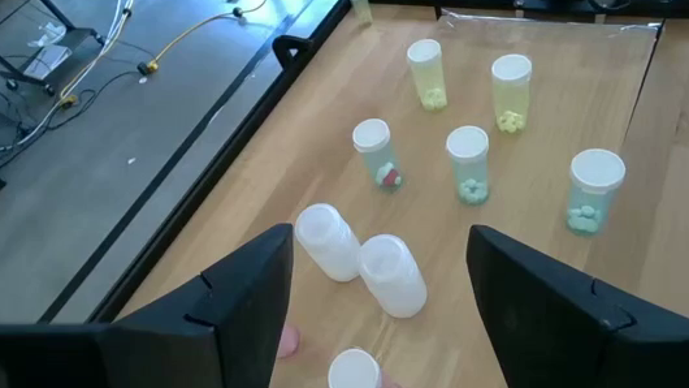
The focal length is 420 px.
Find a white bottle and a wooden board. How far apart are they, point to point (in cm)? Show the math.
White bottle: pixel (325, 236), depth: about 26.7 cm
Wooden board: pixel (295, 168), depth: about 58.8 cm
Difference in the image plane: about 7.3 cm
Depth difference = 58.8 - 26.7 = 32.1 cm
Straight-line distance = sqrt(difference in the image plane^2 + depth difference^2) = sqrt(7.3^2 + 32.1^2) = 32.9 cm
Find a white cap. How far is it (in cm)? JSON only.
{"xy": [599, 171], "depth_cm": 23.2}
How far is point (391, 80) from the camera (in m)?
0.635
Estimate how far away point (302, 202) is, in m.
0.551
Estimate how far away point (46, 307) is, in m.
1.742
